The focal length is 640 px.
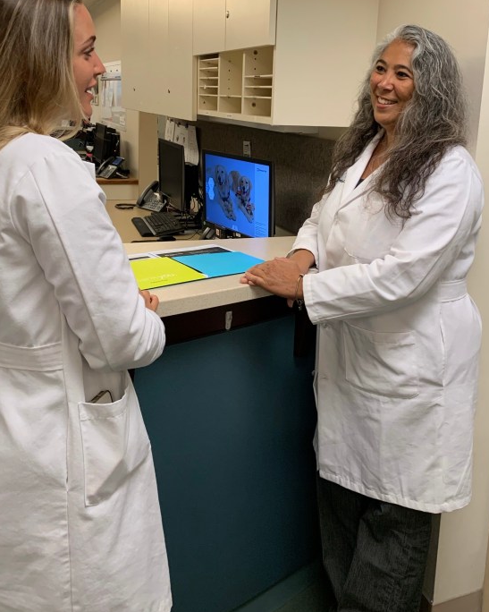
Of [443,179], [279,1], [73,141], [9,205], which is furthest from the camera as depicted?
[73,141]

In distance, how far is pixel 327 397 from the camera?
1437 millimetres

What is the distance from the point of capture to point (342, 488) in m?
1.51

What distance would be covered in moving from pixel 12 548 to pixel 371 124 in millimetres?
1086

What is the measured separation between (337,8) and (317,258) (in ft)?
2.45

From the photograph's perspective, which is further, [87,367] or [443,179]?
[443,179]

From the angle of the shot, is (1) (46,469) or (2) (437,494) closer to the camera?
(1) (46,469)

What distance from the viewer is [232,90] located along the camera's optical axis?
2.17m

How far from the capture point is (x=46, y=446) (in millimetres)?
918

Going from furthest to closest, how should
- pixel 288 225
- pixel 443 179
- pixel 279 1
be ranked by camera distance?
pixel 288 225, pixel 279 1, pixel 443 179

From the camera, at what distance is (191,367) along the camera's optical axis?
1.34m

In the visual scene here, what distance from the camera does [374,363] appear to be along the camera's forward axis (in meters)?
1.31

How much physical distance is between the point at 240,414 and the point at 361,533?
1.25 feet

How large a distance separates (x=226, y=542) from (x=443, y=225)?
0.89m

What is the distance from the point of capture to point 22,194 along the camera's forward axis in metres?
0.81

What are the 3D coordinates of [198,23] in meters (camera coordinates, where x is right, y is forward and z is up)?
(-0.16, 2.23, 0.98)

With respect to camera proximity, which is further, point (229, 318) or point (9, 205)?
point (229, 318)

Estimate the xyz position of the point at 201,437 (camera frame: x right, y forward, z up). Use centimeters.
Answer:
(-9, 140, -29)

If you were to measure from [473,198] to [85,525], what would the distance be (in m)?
0.88

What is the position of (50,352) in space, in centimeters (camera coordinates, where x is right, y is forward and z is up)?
(-28, 91, -7)

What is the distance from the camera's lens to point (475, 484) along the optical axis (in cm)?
161

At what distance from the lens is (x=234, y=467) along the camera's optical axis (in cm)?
149

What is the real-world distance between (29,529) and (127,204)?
10.1 feet
